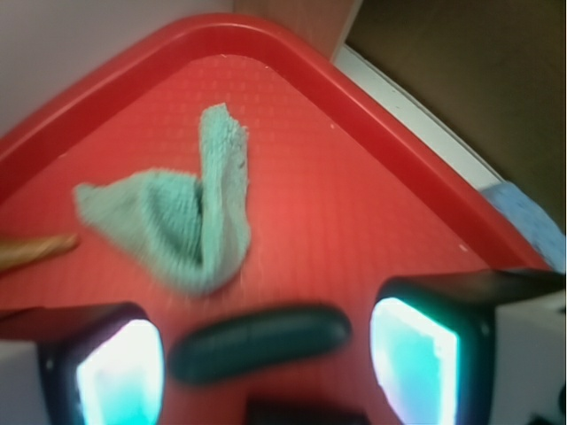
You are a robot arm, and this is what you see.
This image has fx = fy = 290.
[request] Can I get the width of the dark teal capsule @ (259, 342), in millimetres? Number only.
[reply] 21
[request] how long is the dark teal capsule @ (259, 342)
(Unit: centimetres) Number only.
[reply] 7.1
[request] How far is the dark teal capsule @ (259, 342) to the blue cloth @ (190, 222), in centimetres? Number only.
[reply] 5.2
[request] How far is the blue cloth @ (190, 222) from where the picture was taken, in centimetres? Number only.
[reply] 10.2
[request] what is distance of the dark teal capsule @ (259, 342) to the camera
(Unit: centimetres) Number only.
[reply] 10.9
